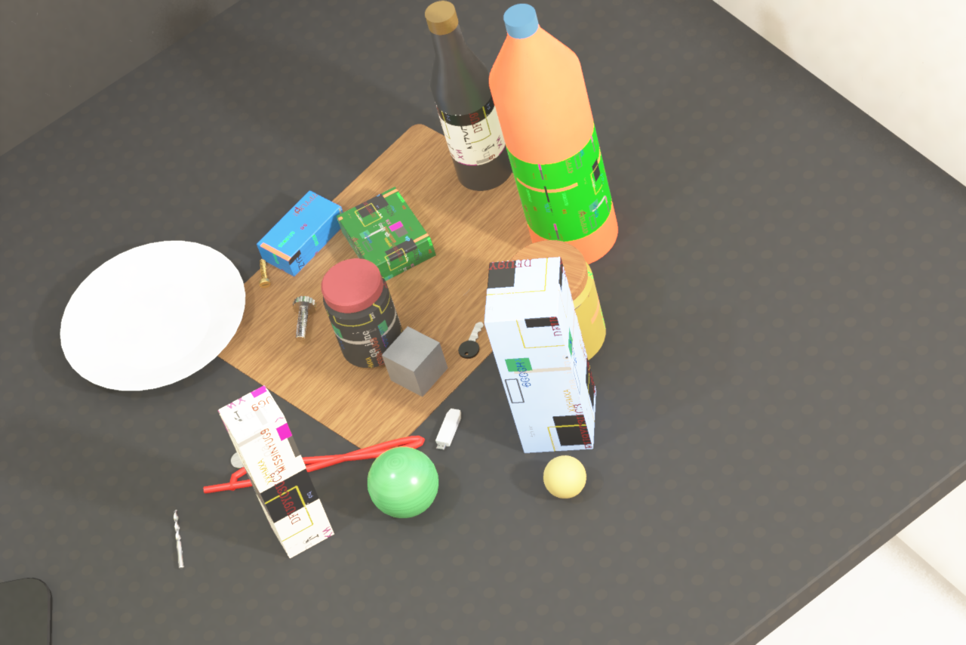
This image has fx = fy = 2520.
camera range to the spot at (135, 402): 2.53 m.
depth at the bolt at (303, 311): 2.54 m.
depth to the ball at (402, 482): 2.32 m.
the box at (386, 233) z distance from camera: 2.56 m.
